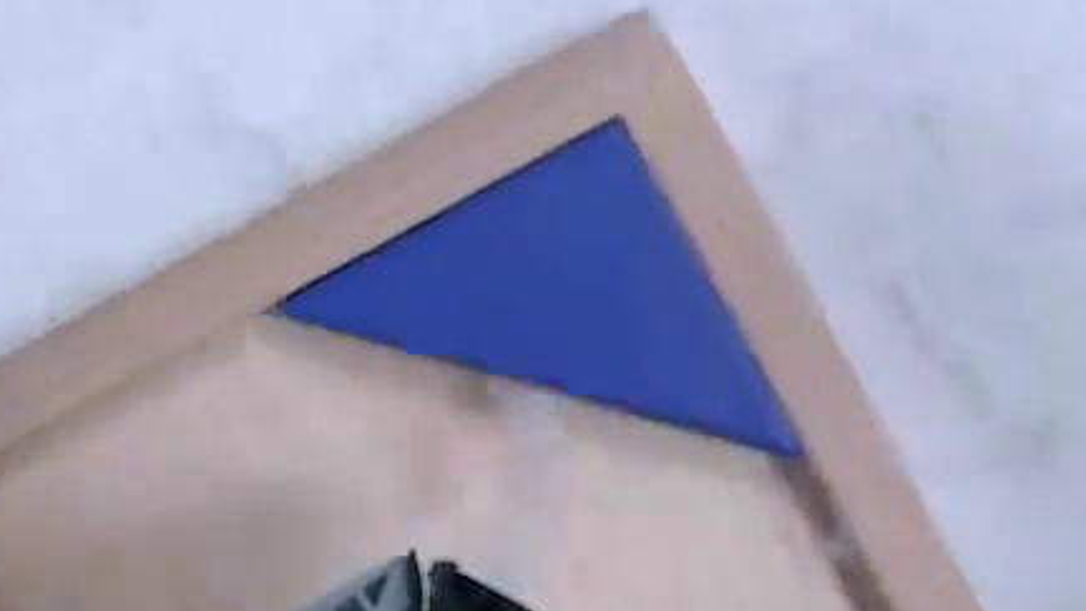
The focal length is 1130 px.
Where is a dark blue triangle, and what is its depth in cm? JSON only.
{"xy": [564, 282], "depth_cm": 13.6}
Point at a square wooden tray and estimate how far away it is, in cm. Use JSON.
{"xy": [838, 423], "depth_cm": 13.9}
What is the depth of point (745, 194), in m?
0.14
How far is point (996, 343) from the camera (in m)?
0.14
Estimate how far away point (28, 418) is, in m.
0.14
